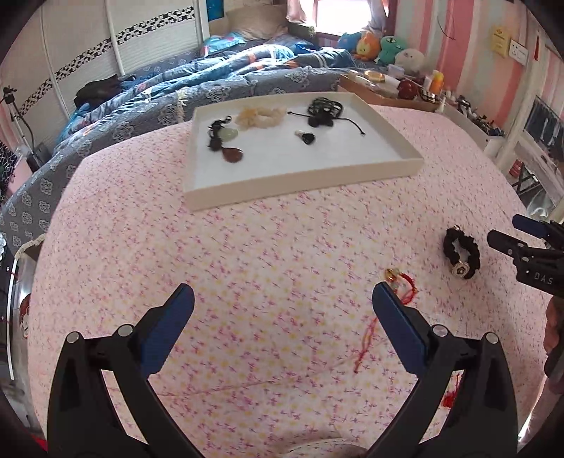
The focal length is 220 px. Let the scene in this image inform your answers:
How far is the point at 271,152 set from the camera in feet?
1.002

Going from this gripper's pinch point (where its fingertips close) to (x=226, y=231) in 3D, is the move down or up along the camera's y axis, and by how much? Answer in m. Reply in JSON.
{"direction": "up", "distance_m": 0.028}

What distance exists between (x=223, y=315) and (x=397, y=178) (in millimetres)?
286

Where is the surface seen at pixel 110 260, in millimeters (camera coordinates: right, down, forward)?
(-209, 44, 203)

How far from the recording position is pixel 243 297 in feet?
0.616

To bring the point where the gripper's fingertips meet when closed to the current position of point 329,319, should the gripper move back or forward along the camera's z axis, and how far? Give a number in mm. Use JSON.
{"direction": "forward", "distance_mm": 45}

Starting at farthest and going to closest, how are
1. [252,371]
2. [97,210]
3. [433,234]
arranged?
[97,210] > [433,234] > [252,371]

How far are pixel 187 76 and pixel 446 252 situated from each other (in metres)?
1.467

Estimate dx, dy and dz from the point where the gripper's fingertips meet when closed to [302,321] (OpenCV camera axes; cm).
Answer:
(1.9, 4.9, 4.5)

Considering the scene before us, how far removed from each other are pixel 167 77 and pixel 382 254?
152.5 centimetres

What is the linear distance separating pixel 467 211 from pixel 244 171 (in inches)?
13.58

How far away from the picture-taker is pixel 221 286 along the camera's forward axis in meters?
0.193

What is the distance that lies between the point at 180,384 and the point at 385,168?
0.333 m

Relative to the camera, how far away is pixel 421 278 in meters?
0.194

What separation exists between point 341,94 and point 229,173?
0.303 metres

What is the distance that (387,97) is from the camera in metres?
0.516

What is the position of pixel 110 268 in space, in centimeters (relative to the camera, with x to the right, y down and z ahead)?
(-20.5, 5.3, 19.7)

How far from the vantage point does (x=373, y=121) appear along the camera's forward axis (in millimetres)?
354

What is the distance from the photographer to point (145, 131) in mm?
565

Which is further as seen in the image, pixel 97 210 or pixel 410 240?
pixel 97 210

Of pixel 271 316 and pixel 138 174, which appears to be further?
pixel 138 174

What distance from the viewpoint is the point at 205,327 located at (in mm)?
170

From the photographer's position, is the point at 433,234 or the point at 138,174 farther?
the point at 138,174

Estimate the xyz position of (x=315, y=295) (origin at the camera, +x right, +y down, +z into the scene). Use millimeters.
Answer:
(31, 64, 189)

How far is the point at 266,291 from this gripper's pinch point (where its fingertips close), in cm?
6.7

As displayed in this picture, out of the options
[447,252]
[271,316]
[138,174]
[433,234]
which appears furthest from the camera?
[138,174]

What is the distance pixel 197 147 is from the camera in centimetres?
31.9
